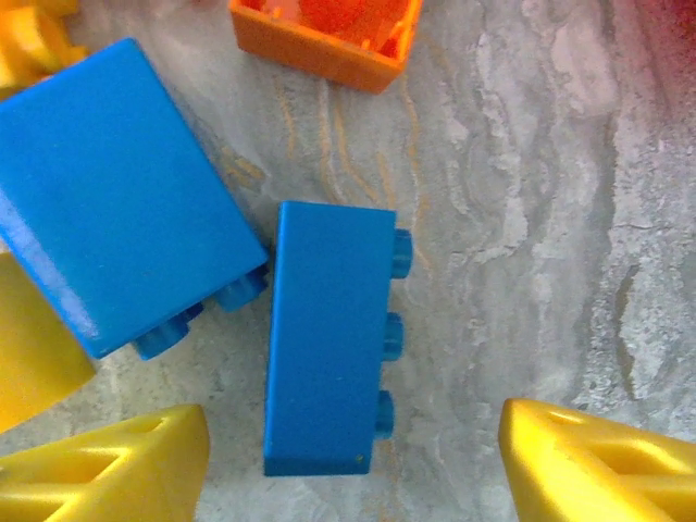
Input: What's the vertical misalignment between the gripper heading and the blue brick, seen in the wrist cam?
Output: Up: 3.0 centimetres
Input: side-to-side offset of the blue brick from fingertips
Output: Left: 0.5 centimetres
